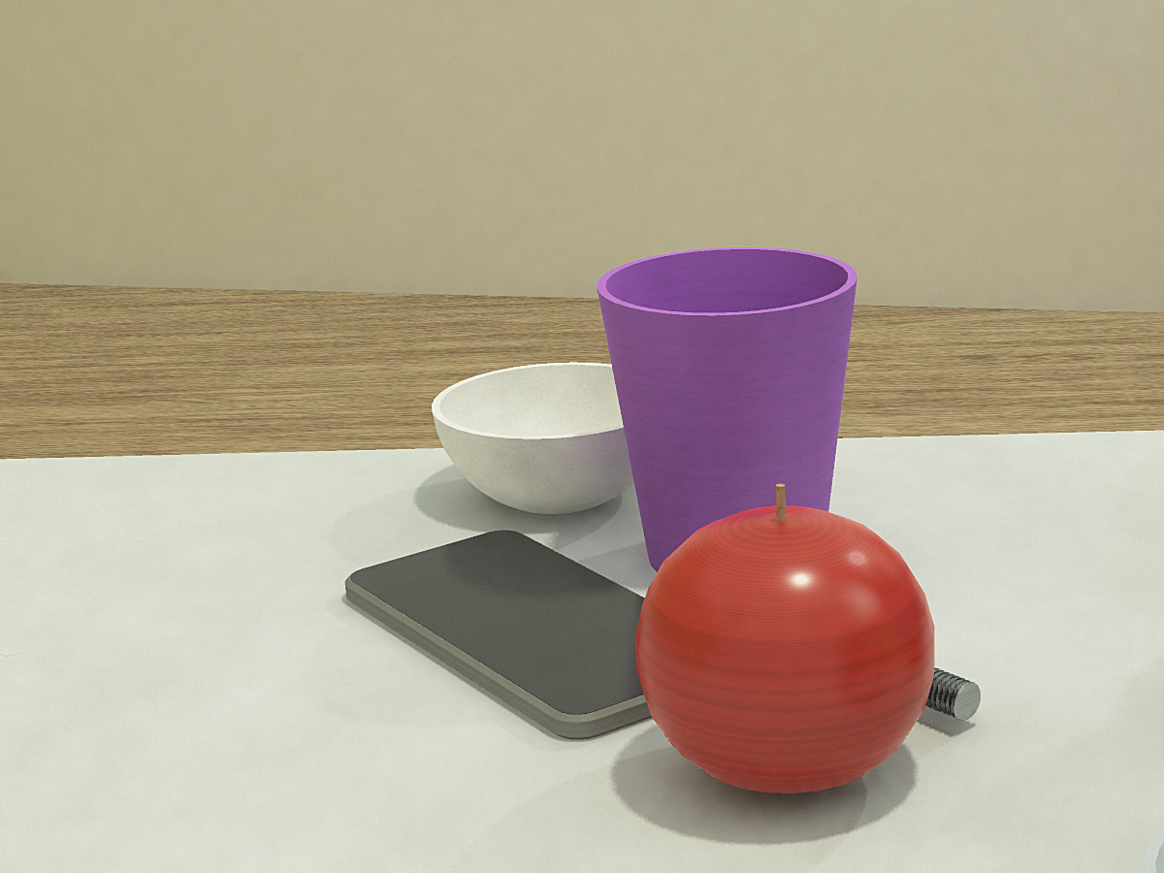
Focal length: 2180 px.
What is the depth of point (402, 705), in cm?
67.0
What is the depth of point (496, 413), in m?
0.859
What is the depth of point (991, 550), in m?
0.761
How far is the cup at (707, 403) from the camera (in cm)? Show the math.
Real size ≈ 7.6 cm
Opposite edges: (622, 420), (844, 377)
Size in the image = √((844 - 622)² + (420 - 377)²) = 226 px
Depth = focal length · real size / size in the image = 2180 · 7.6 / 226 = 73.3 cm
